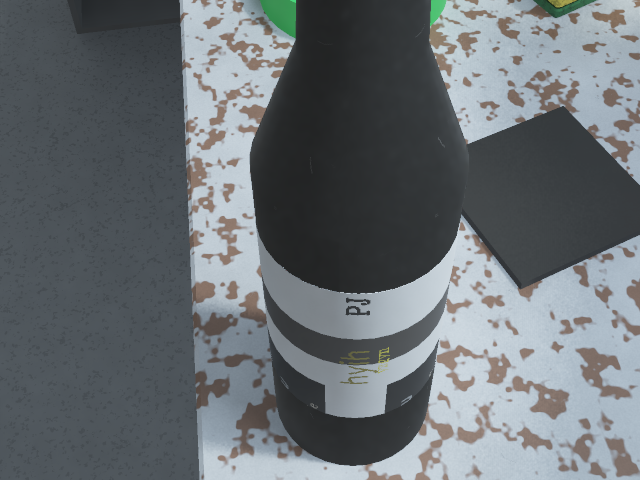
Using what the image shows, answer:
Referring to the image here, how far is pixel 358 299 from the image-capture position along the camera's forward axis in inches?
9.86

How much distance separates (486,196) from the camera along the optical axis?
413 millimetres

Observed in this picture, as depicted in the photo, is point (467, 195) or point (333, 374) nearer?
point (333, 374)

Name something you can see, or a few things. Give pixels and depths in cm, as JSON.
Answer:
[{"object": "tile", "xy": [548, 196], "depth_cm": 41.2}]

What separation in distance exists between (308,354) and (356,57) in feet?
0.368

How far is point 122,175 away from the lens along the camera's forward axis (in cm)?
162.4

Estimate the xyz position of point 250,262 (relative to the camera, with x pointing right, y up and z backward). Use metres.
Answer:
(-0.030, -0.010, -0.398)

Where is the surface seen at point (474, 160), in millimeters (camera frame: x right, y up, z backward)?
(72, 37, -426)

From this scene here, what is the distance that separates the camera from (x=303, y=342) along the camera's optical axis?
278 mm

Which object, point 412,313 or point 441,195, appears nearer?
point 441,195

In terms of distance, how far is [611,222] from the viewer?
403mm

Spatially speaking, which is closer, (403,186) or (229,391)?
(403,186)

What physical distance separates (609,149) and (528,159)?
42mm

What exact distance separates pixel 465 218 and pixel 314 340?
0.157 metres

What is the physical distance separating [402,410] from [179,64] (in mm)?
1571

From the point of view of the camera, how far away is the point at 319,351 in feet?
0.911

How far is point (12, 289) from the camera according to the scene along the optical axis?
1.477 m

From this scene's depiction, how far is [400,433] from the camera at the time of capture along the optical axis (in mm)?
330
